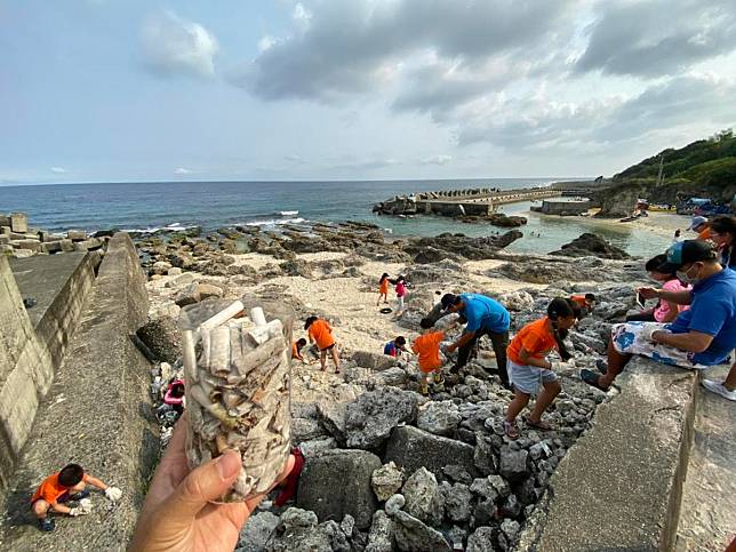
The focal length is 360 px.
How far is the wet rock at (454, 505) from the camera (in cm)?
306.4
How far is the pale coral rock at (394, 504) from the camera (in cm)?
306.6
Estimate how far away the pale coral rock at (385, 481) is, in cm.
320.5
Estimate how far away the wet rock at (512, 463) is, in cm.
319.9
